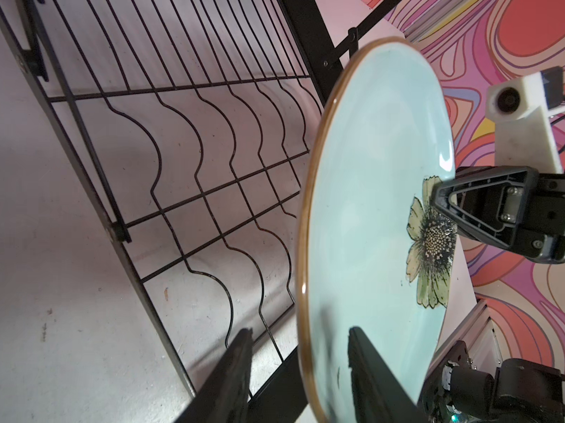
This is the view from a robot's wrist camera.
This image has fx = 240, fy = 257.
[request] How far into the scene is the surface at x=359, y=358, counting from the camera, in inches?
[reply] Around 3.0 inches.
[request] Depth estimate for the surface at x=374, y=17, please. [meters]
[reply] Around 0.237 meters.
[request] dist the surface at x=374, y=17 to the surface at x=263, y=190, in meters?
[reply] Around 0.205 meters.
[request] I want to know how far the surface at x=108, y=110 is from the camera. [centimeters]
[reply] Around 19.5 centimeters.
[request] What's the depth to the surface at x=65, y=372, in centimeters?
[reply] Around 16.4 centimeters.
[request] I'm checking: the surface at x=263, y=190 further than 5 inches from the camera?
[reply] Yes.
